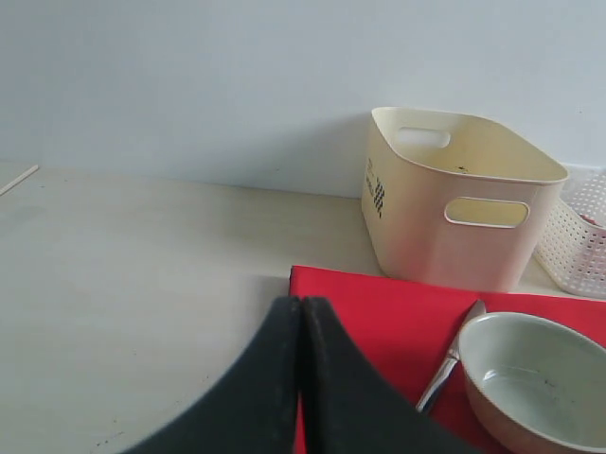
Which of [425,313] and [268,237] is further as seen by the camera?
[268,237]

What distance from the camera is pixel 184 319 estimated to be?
0.424 meters

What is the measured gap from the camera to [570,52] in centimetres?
60.8

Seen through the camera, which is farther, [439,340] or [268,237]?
[268,237]

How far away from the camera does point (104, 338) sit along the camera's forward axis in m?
0.395

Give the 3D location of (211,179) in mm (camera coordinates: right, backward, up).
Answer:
(-133, -691, 40)

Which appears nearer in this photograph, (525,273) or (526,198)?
(526,198)

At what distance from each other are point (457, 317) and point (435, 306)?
2.3cm

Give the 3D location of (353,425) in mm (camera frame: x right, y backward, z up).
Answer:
(7, -65, -30)

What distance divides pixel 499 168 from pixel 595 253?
0.499 ft

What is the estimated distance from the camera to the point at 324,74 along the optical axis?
621 mm

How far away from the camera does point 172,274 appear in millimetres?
481

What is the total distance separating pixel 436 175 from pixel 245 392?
15.25 inches

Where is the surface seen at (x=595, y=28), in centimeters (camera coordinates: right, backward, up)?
(37.1, -59.3, 22.4)

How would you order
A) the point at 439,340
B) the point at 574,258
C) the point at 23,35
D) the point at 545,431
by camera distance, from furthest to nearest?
1. the point at 23,35
2. the point at 574,258
3. the point at 439,340
4. the point at 545,431

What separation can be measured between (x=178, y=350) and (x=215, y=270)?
0.116 m

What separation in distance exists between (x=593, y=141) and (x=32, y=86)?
77.7cm

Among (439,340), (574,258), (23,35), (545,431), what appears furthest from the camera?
(23,35)

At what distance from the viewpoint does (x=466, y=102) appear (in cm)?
64.5

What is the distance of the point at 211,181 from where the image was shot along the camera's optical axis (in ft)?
2.271

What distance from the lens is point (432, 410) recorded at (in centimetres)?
31.3

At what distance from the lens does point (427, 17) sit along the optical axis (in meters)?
0.587

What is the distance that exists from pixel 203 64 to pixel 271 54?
91 millimetres
